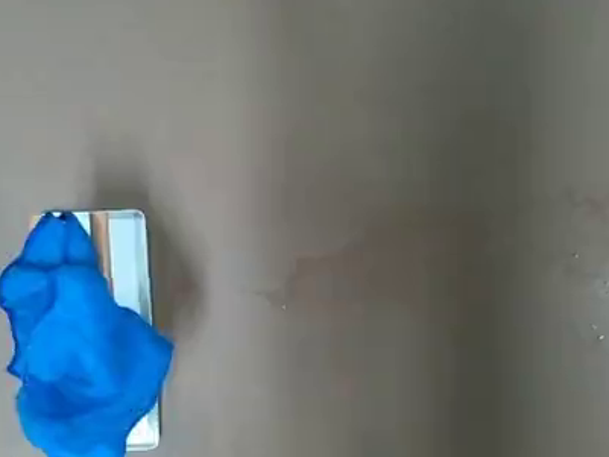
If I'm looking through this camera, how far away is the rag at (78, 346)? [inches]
15.9 in
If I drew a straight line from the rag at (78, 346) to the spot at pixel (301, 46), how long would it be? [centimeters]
34.9 cm
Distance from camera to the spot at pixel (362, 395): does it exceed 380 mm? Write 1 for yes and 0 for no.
1
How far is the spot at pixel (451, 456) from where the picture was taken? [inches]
24.6 in
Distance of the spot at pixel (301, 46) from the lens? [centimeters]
58.1 cm
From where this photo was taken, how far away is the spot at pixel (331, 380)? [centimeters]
60.0 cm
